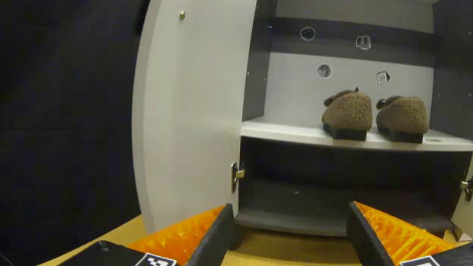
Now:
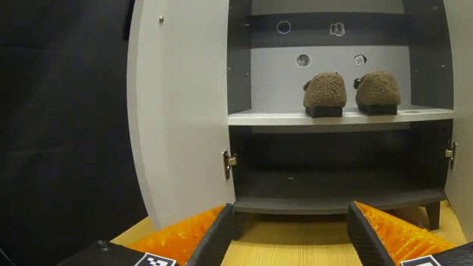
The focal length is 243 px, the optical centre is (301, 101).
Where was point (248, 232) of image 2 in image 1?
[247, 242]
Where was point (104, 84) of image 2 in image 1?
[112, 72]
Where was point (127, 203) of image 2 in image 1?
[121, 195]
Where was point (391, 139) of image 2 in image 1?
[406, 165]
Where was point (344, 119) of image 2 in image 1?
[366, 143]
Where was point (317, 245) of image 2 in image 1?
[316, 265]
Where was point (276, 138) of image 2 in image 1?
[286, 149]
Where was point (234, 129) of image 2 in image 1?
[246, 140]
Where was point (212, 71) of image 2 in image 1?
[231, 76]
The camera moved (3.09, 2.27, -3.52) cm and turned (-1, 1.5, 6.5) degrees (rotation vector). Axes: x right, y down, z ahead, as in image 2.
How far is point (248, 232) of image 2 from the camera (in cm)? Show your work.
Same point in image 1: (247, 242)
Lens distortion: too large to triangulate
Depth ≈ 50.9 cm
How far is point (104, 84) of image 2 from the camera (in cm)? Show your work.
Same point in image 1: (112, 72)
Lens distortion: too large to triangulate
Depth ≈ 72.7 cm
